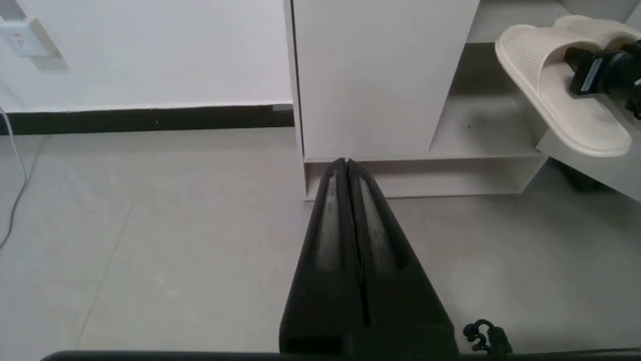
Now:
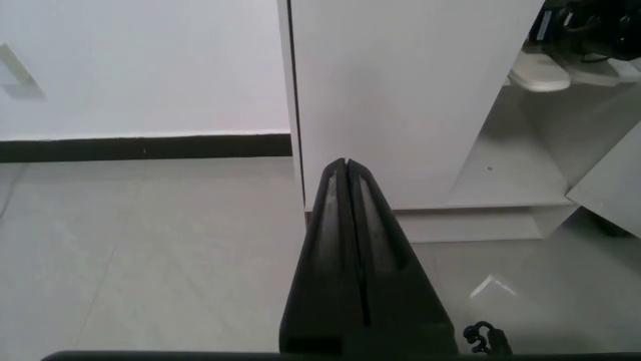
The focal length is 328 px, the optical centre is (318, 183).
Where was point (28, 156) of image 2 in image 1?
[50, 128]
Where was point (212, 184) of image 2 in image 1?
[220, 150]
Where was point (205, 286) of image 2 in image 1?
[216, 235]
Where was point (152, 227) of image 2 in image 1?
[166, 187]
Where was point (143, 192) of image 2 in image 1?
[157, 157]
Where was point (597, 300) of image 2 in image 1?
[565, 243]
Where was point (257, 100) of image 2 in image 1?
[261, 72]
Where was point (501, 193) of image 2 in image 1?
[477, 146]
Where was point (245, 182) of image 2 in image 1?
[250, 148]
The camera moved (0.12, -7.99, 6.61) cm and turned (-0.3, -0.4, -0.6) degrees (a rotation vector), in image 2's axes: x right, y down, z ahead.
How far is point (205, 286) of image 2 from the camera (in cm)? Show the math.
Match in image 1: (216, 235)
Lens distortion: small
With the camera's turn undone = (216, 235) rotated by (0.3, 0.4, 0.6) degrees = (218, 232)
Shift in y = 232 - 286 = -54 px
Pixels from centre = 232 - 183 = 49 px
Depth = (focal length * move down - pixels from centre * move ahead) / shift = (328 * (-7.99) - 49 * 6.61) / (-54) = (-2620.72 - 323.89) / (-54) = -2944.61 / (-54) = 54.5 cm
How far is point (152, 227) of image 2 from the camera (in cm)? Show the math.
Match in image 1: (166, 187)
Lens distortion: small
With the camera's turn undone = (166, 187) rotated by (0.3, 0.4, 0.6) degrees = (169, 184)
Shift in y = 184 - 227 = -43 px
Pixels from centre = 184 - 183 = 1 px
Depth = (focal length * move down - pixels from centre * move ahead) / shift = (328 * (-7.99) - 1 * 6.61) / (-43) = (-2620.72 - 6.61) / (-43) = -2627.33 / (-43) = 61.1 cm
